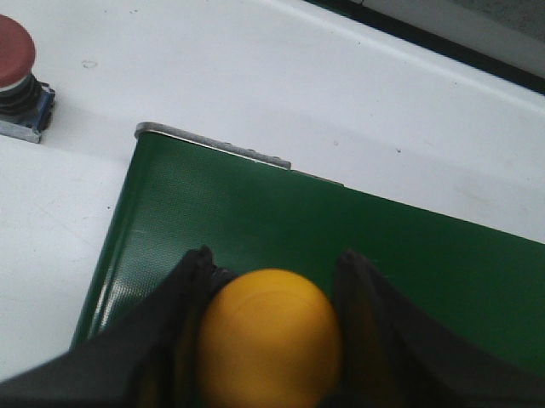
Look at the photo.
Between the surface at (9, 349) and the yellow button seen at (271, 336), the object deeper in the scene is the surface at (9, 349).
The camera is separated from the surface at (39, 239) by 24 cm.
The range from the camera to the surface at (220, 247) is 20 cm.
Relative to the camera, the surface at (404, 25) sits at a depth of 37 cm.
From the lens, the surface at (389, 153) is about 33 cm away.
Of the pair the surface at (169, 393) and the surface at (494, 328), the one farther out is the surface at (494, 328).
